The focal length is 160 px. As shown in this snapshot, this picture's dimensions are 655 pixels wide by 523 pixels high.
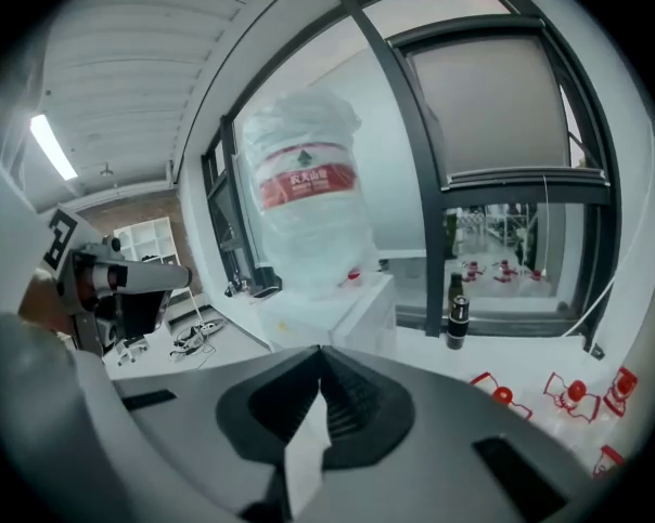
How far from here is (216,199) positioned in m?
2.007

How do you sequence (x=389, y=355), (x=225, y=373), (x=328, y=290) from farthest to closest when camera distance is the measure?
(x=389, y=355)
(x=328, y=290)
(x=225, y=373)

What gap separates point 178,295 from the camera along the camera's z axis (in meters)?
2.271

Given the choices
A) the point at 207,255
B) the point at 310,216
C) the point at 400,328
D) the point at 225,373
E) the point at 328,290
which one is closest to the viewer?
the point at 225,373

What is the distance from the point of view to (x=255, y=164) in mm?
298

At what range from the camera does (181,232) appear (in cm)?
241.3

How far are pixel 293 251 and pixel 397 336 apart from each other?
2.601ft

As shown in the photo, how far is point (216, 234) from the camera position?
2.147 m

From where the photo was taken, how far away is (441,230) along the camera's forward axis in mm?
599

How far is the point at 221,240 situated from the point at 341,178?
247.6cm

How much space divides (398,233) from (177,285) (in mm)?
881

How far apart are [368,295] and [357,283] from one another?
4.7cm

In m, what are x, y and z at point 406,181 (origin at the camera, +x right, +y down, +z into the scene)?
(0.381, -0.389, 0.706)

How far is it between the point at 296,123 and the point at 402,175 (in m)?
0.643

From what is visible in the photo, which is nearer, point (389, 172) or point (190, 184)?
point (389, 172)

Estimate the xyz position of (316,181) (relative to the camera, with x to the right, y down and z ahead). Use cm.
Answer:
(-2.0, -14.6, 28.0)

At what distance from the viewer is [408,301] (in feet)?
3.086

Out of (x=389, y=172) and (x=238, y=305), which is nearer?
(x=389, y=172)

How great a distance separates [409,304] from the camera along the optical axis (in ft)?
3.091

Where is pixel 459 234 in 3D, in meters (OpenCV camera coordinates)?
(0.652, -0.138, 0.682)

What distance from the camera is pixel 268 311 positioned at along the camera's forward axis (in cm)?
37.4

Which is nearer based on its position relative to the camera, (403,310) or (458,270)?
(458,270)

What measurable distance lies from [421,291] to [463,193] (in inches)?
22.42
